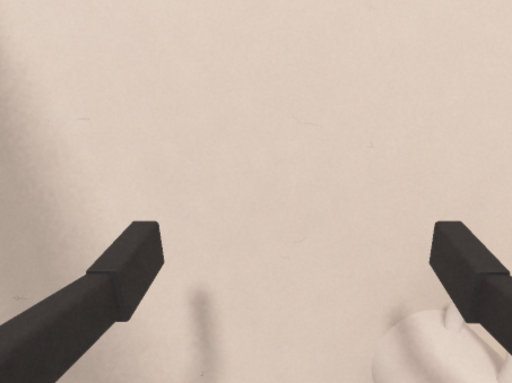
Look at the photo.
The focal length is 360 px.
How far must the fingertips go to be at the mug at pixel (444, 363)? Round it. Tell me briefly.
The distance from the fingertips to the mug at pixel (444, 363) is 12 cm.

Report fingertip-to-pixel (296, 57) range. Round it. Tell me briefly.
The gap between the jaw tips and pixel (296, 57) is about 9 cm.

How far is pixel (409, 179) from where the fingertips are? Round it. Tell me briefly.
From the fingertips, the distance to pixel (409, 179) comes to 10 cm.

